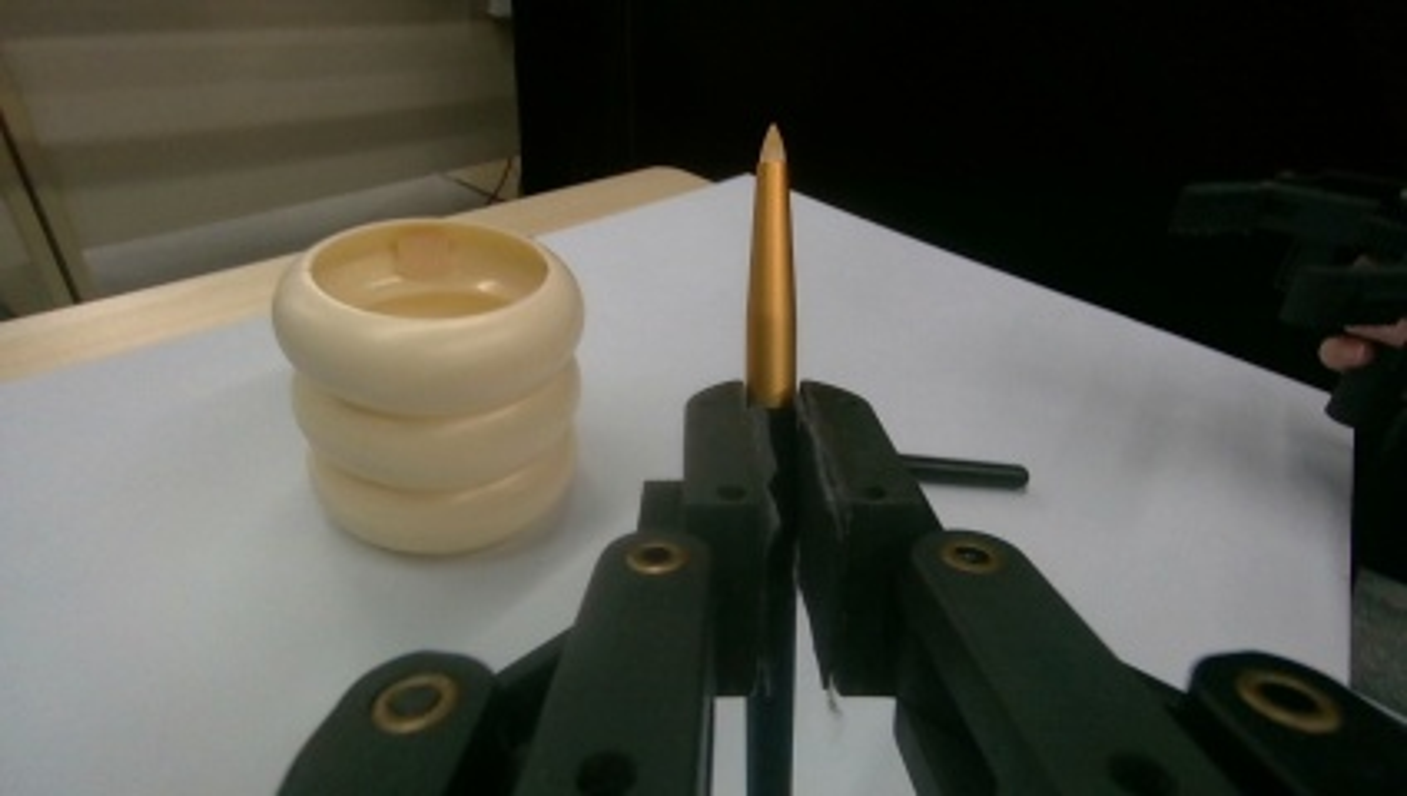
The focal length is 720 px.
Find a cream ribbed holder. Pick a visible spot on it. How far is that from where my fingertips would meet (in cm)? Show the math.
Where the fingertips would meet: pixel (765, 445), depth ≈ 11.4 cm
Cream ribbed holder: pixel (406, 422), depth ≈ 23.0 cm
Forward = object depth - fingertip depth = 23.0 - 11.4 = 11.6 cm
Right of the fingertips ≈ -10.5 cm
Down from the fingertips ≈ 0.0 cm
Straight-line distance = √(forward² + right² + down²) = √(11.6² + (-10.5)² + 0.0²) = 15.6 cm
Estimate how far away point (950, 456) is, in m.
0.367
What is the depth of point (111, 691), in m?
0.211
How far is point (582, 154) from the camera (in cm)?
149.5
